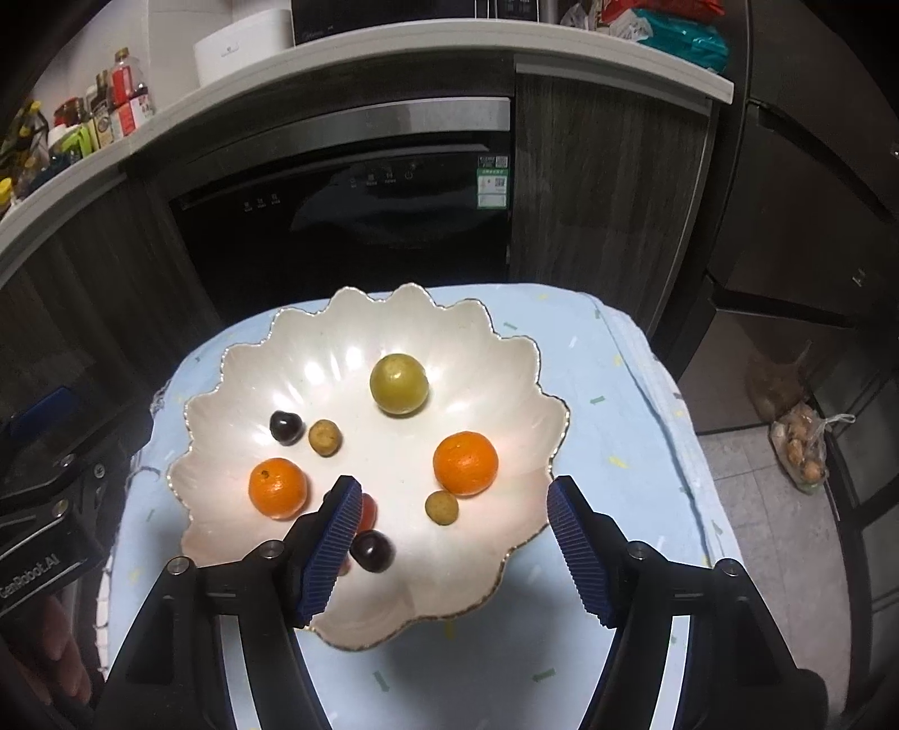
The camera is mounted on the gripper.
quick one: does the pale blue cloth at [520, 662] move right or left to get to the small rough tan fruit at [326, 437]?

left

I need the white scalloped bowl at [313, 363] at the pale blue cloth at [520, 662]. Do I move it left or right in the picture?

right

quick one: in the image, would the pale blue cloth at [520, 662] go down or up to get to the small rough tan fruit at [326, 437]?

up

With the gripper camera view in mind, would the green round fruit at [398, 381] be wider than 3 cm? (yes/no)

Yes.

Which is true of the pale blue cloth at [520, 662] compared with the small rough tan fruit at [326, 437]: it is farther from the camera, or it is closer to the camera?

closer

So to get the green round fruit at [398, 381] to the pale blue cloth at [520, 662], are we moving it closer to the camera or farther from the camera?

closer

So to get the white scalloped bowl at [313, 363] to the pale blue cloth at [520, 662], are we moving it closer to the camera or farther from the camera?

closer

